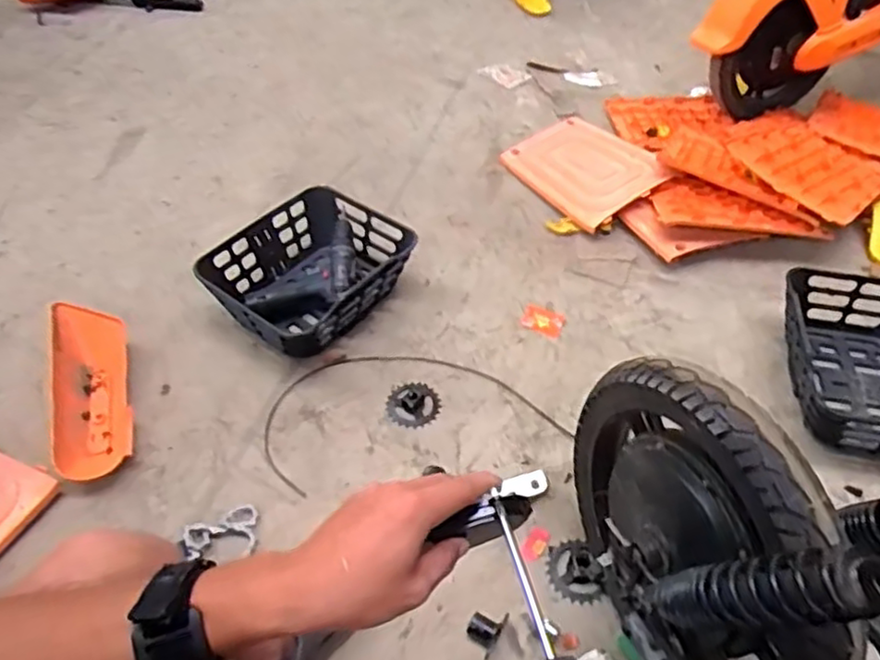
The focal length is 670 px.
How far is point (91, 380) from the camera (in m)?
1.026
